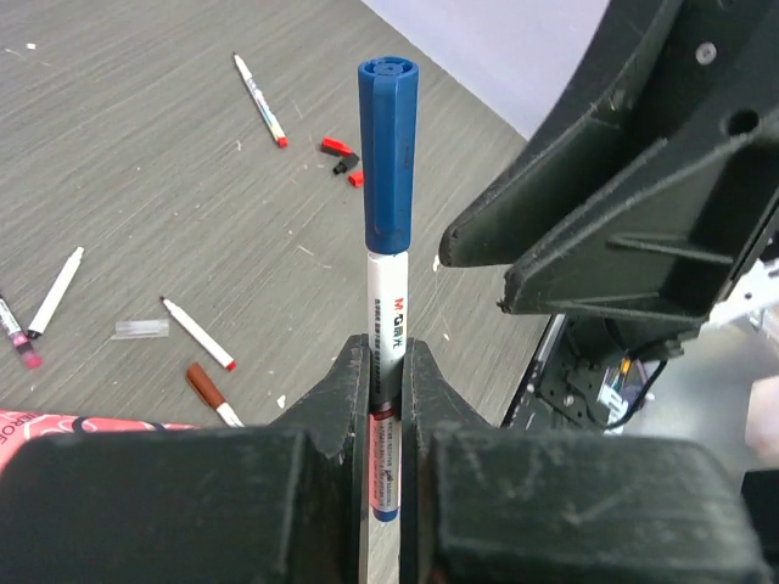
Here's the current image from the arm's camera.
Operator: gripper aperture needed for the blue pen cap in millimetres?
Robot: 11 mm.
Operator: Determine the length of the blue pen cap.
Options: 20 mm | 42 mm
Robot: 42 mm
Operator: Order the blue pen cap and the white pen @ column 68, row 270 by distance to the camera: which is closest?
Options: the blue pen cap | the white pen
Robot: the blue pen cap
